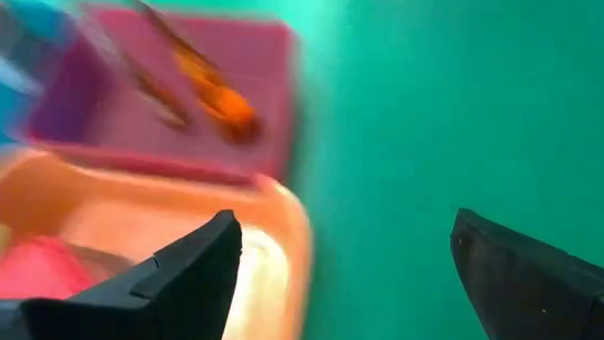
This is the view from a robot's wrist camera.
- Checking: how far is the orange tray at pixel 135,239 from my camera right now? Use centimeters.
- Around 28.2 cm.
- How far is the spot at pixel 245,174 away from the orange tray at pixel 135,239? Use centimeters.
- Estimated: 12.0 cm.
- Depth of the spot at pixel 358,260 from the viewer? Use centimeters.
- Depth: 27.5 cm.
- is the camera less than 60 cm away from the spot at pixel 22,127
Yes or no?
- yes
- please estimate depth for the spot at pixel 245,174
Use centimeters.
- The spot at pixel 245,174 sits about 23.0 cm away.
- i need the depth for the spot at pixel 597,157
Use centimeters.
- Approximately 29.9 cm.
